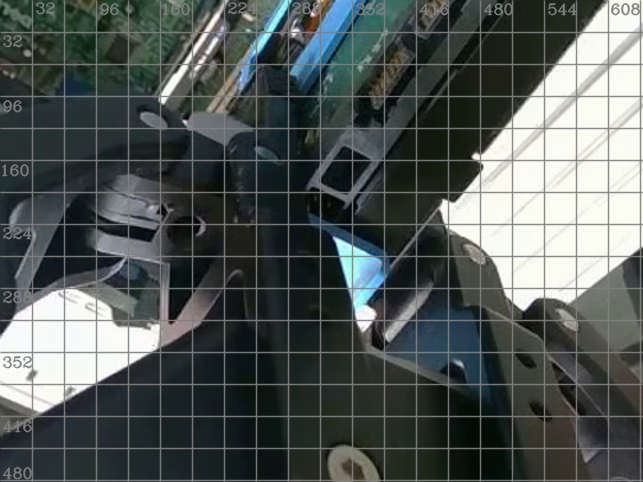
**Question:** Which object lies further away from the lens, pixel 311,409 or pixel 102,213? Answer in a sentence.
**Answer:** Pixel 102,213 is further.

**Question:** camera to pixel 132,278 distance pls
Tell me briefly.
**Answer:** About 37.6 centimetres from the camera.

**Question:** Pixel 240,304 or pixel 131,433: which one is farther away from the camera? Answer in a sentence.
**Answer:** The more distant is pixel 240,304.

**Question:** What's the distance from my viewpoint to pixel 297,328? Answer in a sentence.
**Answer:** I'd say 7.9 centimetres.

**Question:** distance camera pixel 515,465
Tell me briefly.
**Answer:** Somewhere near 7.9 centimetres.

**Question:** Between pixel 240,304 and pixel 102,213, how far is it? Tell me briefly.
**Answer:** Looks like 3.1 centimetres.

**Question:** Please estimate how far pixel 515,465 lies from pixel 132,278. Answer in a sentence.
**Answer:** I'd say 32.3 centimetres.

